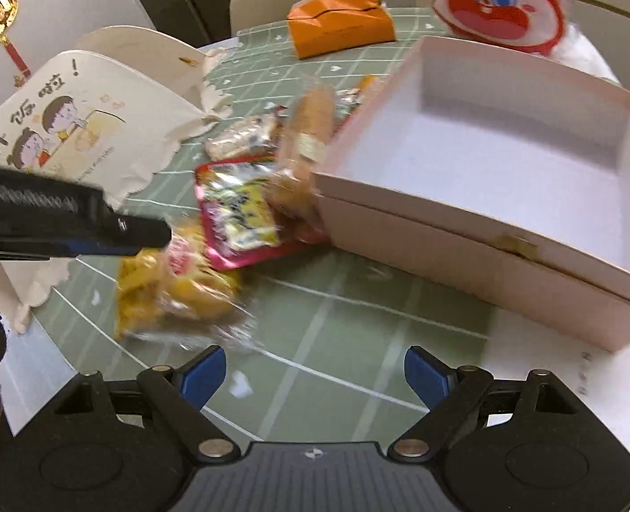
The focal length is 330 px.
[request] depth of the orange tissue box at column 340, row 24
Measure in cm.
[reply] About 40 cm.
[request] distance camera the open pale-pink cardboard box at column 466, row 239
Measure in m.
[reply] That's 0.14 m.
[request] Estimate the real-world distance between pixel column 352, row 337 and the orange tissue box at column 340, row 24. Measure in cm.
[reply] Around 44 cm.
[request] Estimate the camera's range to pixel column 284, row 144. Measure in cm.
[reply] Roughly 24 cm.
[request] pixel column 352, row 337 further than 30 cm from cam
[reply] No.
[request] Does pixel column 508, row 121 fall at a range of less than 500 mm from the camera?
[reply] Yes.
